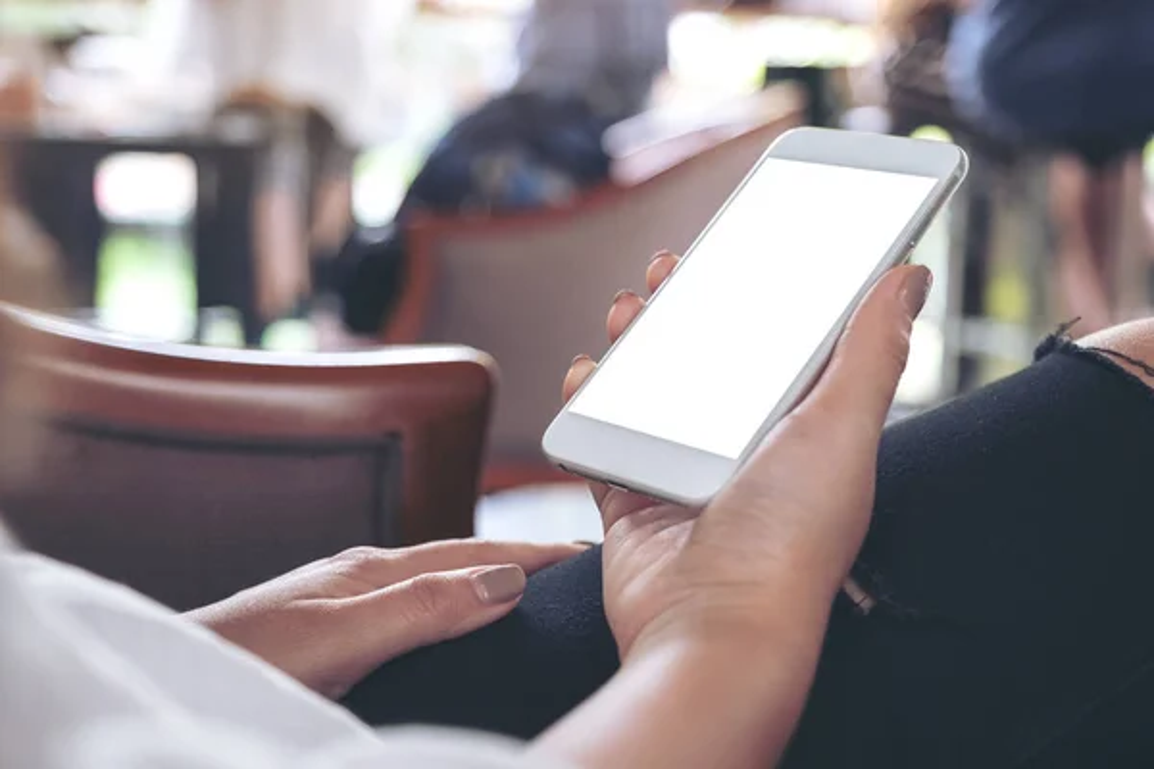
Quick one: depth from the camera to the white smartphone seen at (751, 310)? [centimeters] 55.5
